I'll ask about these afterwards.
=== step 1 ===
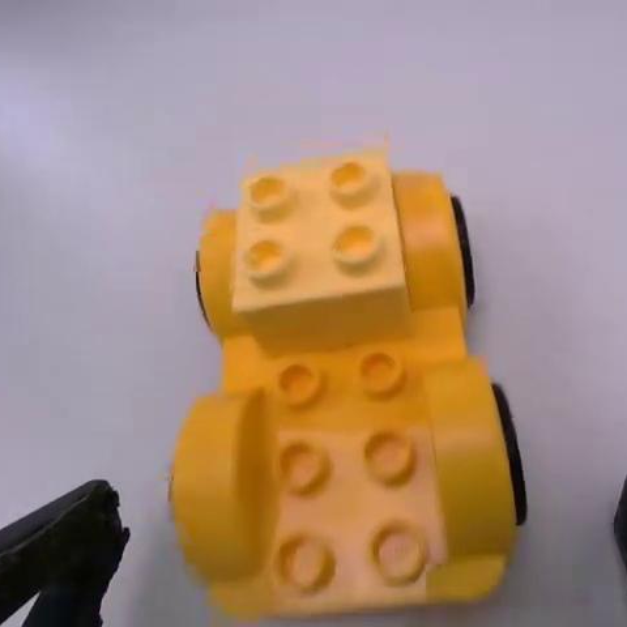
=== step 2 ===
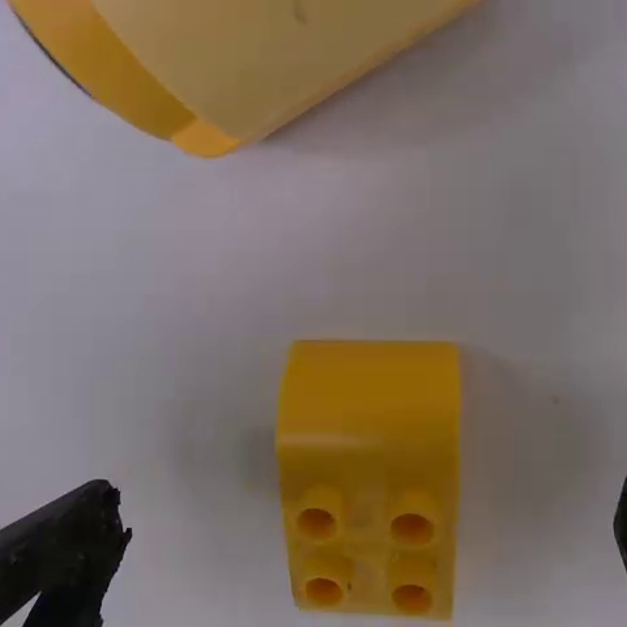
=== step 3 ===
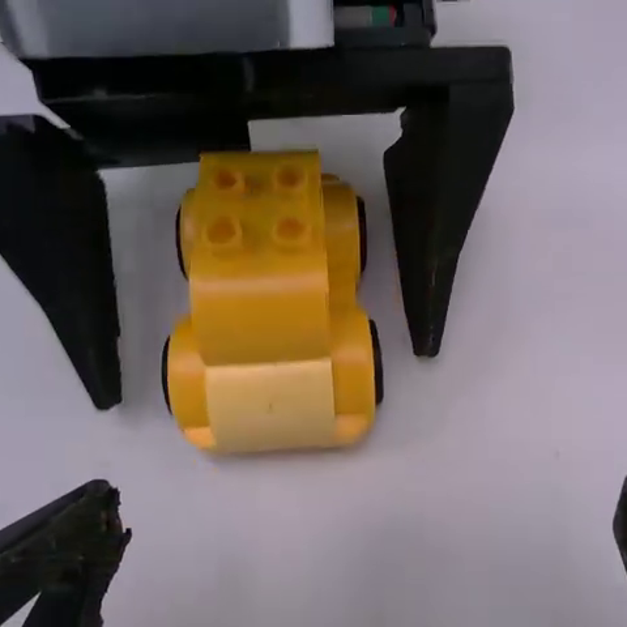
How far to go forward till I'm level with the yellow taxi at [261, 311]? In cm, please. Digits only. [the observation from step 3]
4.2
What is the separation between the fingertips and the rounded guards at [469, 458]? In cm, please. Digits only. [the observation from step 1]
2.8
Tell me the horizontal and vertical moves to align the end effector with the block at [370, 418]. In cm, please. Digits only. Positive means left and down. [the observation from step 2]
[+0.0, -2.2]
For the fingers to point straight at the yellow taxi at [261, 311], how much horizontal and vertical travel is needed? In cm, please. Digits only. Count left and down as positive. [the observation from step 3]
[+2.6, -2.1]
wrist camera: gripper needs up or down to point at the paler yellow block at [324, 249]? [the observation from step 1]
up
